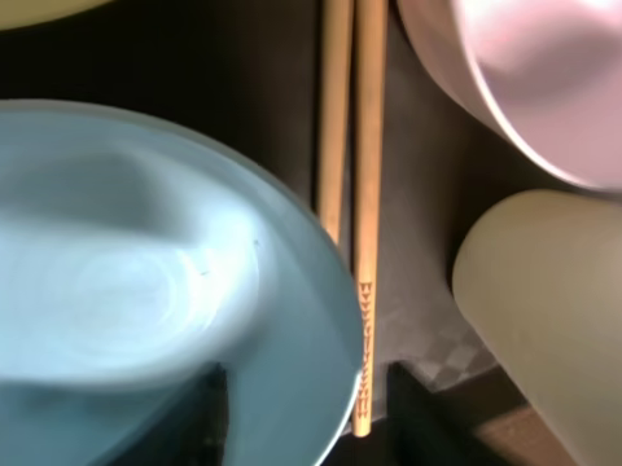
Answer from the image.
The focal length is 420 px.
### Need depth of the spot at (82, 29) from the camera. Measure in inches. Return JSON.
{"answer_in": 3.9}

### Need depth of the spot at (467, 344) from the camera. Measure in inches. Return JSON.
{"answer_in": 6.9}

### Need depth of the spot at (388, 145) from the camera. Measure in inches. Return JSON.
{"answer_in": 5.2}

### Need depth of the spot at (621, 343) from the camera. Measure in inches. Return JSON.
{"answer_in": 3.5}

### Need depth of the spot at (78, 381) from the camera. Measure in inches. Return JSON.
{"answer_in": 5.1}

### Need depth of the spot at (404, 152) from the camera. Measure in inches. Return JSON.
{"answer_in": 5.3}

